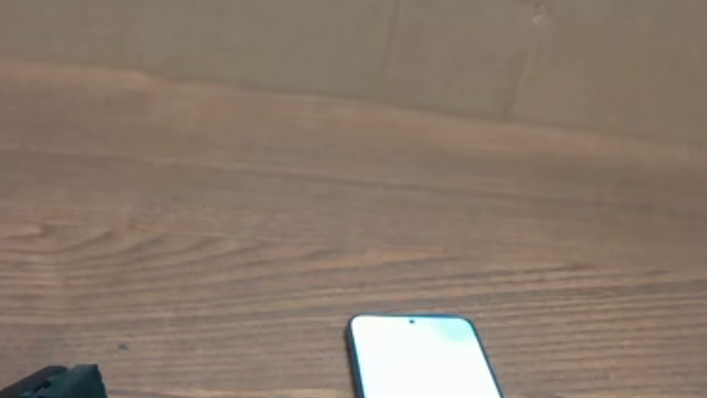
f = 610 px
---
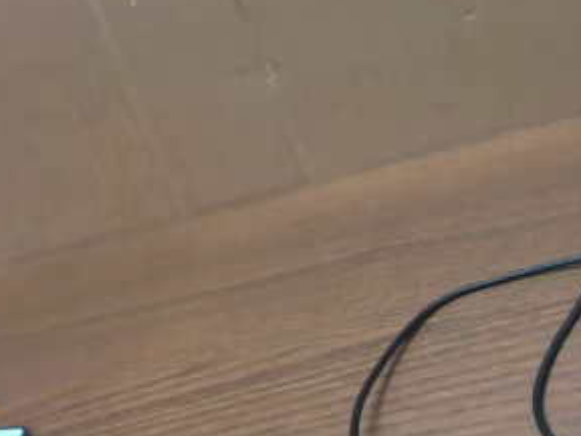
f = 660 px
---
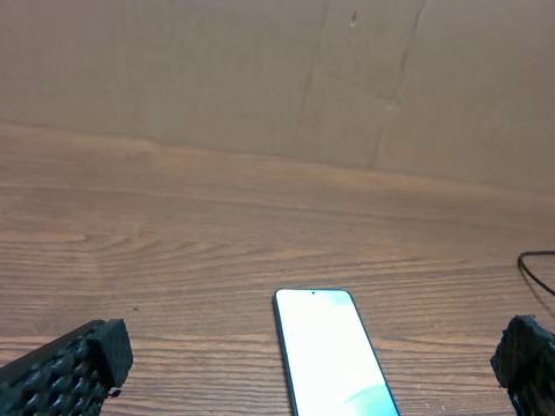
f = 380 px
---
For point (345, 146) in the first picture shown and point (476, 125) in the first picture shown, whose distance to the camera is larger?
point (476, 125) in the first picture shown
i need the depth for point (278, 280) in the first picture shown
37.4 cm
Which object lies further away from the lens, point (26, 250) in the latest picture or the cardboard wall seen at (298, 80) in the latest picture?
the cardboard wall seen at (298, 80) in the latest picture
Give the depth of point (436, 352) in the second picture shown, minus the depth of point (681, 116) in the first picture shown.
-31.1 cm
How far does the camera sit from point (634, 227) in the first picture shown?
51.3 cm
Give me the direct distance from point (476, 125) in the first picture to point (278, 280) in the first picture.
33.7 cm
